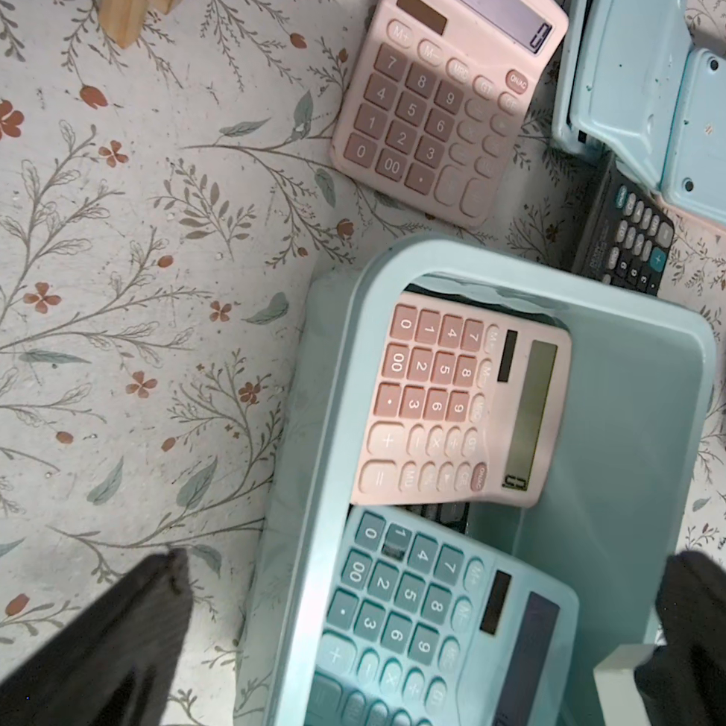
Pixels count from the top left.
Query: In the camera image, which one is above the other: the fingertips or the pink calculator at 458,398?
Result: In the camera image, the pink calculator at 458,398 is above the fingertips.
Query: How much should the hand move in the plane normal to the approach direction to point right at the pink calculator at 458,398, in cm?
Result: It's 2.6 cm to the right and 10.5 cm down in the gripper's frame.
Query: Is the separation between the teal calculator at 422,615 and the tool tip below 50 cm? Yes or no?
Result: Yes.
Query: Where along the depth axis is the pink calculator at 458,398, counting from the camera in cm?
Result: Maybe 30.9 cm.
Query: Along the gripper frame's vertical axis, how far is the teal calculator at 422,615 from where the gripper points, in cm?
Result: Go 19.8 cm down.
